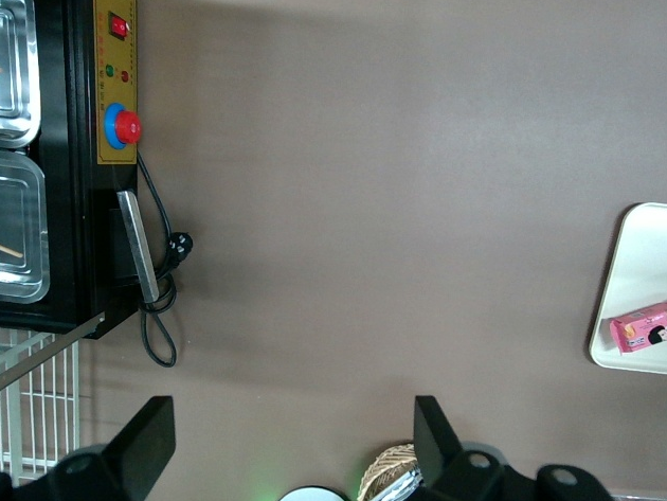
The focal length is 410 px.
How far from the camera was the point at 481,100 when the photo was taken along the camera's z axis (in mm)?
556

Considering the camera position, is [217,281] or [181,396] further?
[181,396]

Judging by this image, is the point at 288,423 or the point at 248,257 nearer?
the point at 248,257

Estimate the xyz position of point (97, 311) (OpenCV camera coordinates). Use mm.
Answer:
(-295, 77, 514)

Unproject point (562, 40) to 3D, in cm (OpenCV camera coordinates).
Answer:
(30.1, -27.5, 53.6)

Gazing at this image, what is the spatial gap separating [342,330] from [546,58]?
0.475m

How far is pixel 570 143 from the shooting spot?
561 millimetres

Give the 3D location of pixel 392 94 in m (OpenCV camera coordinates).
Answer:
(0.080, -0.213, 0.561)

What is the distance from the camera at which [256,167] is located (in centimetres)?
59.0

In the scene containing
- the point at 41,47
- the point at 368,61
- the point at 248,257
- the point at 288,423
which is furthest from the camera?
the point at 288,423

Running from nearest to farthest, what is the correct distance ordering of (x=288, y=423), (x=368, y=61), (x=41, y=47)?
(x=41, y=47) → (x=368, y=61) → (x=288, y=423)

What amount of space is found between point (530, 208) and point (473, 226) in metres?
0.084

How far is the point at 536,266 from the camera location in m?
0.600

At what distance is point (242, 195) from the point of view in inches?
23.62

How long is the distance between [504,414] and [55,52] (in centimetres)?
77.0

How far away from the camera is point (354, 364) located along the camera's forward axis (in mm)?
649

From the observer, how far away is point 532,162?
569mm

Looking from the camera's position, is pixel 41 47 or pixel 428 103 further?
pixel 428 103

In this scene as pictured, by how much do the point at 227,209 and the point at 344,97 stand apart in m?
0.231

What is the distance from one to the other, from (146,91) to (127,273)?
254mm

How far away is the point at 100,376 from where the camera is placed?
0.678 metres

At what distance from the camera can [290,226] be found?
1.988 ft

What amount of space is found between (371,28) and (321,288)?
36.8 centimetres
